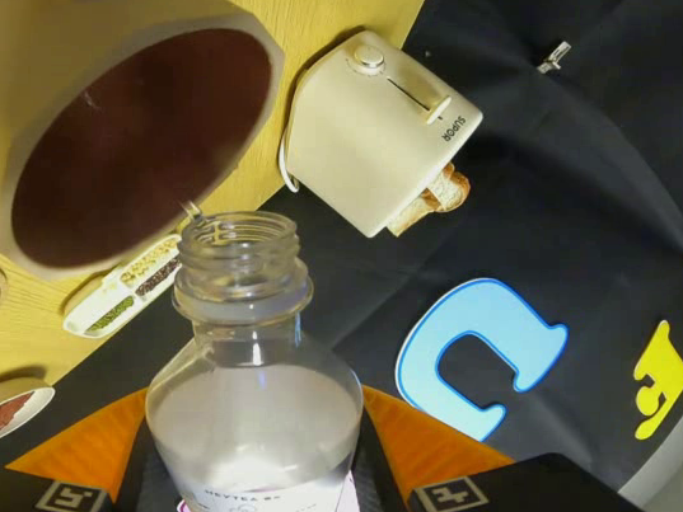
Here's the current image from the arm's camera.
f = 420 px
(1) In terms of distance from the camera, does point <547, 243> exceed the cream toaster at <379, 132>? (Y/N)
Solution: Y.
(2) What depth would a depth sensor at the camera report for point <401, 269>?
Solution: About 70.1 cm.
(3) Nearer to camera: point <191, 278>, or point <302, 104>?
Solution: Point <191, 278>.
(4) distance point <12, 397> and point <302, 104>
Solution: About 45.9 cm.
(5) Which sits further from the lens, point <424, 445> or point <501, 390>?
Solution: Point <501, 390>.
